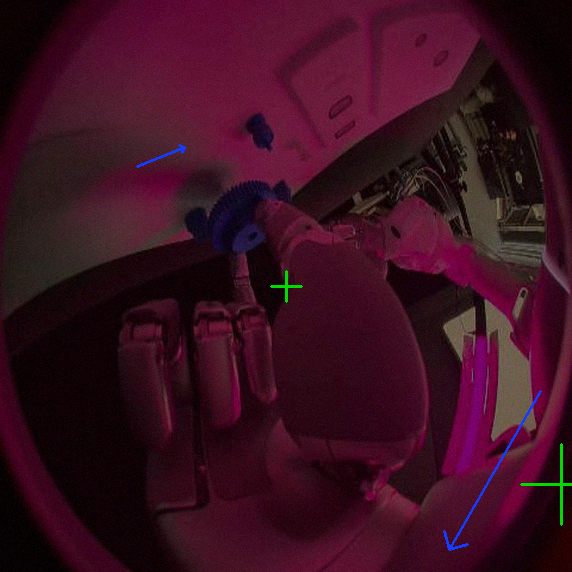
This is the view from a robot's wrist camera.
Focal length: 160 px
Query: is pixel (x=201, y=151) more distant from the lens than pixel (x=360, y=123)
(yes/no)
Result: no
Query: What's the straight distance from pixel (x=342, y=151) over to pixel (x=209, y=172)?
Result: About 18.5 cm.
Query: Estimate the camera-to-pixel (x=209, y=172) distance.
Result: 10.5 cm, roughly.
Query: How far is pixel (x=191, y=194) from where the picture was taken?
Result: Depth: 11.3 cm.
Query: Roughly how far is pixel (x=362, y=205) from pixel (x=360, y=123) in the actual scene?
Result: About 148.5 cm apart.
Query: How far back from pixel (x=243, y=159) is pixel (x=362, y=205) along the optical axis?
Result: That's about 123.6 cm.
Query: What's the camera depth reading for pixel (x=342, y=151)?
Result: The camera is 18.8 cm from pixel (x=342, y=151).
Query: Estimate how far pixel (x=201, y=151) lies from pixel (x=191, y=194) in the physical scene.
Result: 3.8 cm or so.
